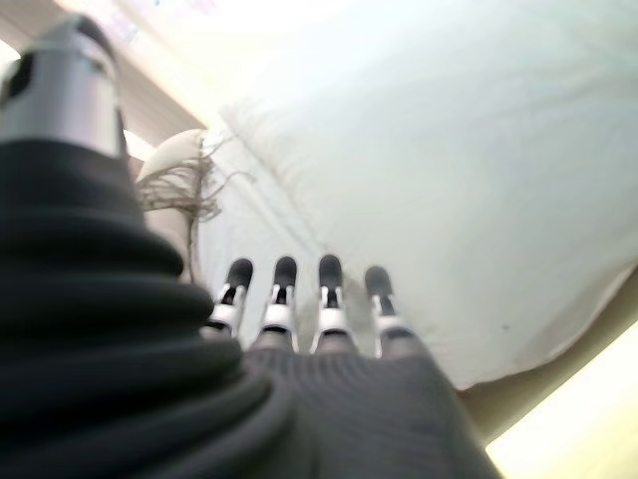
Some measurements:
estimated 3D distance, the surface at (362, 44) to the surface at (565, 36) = 27.4 cm
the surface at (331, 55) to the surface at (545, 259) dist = 46.7 cm
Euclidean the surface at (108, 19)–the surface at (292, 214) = 249.4 cm
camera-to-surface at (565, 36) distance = 30.2 cm
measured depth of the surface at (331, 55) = 53.7 cm
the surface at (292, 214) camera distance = 55.8 cm
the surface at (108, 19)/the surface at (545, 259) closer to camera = The surface at (545, 259)
